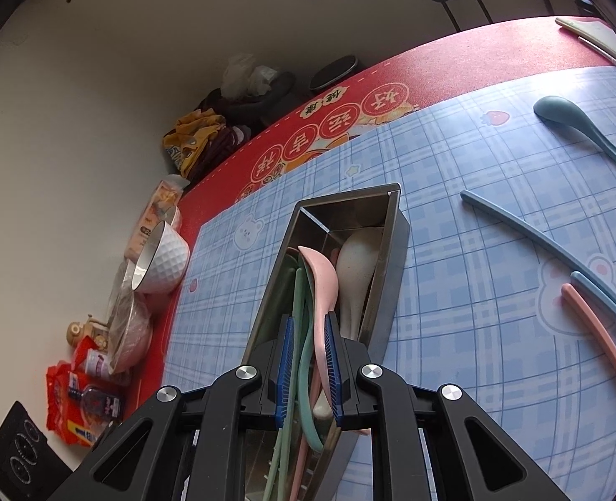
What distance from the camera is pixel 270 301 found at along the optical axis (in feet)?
0.62

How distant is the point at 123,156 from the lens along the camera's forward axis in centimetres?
72.4

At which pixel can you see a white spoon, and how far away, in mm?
(358, 268), 178 mm

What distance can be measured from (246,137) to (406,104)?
666 millimetres

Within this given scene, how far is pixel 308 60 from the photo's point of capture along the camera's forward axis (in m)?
0.90

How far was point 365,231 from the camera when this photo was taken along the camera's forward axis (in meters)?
0.20

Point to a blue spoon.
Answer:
(577, 124)

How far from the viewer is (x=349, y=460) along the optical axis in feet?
0.41

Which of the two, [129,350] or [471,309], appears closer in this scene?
[471,309]

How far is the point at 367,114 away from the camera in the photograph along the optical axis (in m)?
0.29

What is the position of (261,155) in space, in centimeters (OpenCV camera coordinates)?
(-8.5, -17.6, 44.6)

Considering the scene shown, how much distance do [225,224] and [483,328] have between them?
38.2 centimetres

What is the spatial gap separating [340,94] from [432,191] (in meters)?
0.29

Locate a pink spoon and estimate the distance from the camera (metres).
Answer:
(321, 284), 0.165 metres

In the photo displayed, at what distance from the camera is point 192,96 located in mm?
1023

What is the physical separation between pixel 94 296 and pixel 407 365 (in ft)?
2.70

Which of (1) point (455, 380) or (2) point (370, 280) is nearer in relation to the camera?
(1) point (455, 380)

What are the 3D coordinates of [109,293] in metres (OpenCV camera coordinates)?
(-0.609, 0.125, 0.608)

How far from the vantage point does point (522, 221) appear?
0.12m

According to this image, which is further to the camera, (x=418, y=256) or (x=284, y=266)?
(x=284, y=266)
